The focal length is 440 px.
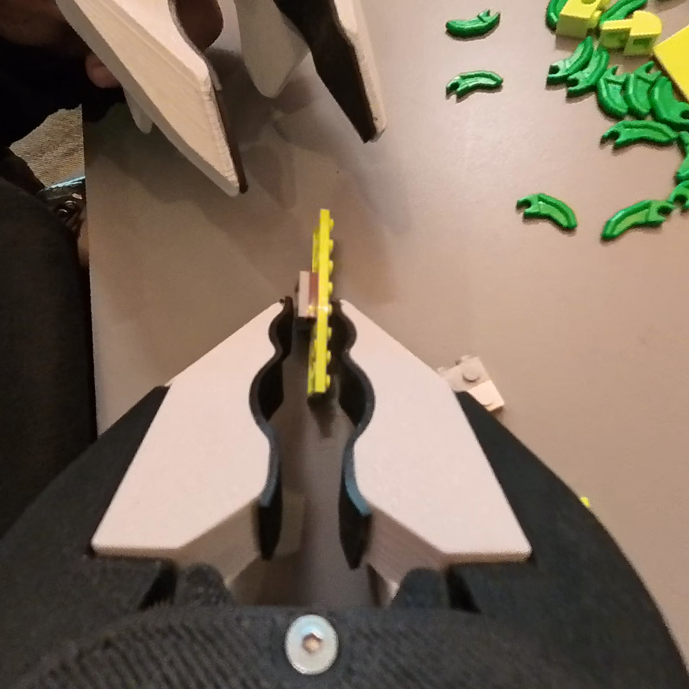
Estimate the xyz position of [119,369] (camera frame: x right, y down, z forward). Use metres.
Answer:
(-0.096, 0.011, 0.178)

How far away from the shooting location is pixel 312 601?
0.134 meters

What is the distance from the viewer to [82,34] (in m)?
0.104

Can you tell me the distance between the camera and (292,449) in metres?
0.149

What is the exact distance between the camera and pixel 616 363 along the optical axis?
0.130m

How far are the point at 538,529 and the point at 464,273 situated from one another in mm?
96

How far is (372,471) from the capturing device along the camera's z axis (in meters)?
0.076

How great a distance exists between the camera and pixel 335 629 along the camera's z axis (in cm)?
5.2

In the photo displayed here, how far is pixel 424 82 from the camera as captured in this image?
0.568 feet

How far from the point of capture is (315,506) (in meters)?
0.142

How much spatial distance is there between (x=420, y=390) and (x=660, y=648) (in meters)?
0.053

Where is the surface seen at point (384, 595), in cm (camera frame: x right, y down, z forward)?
(1.1, 7.4, 12.9)

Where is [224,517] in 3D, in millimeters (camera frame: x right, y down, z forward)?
(-19, 27, 66)

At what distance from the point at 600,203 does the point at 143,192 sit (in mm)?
187

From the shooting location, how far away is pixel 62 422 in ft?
0.549
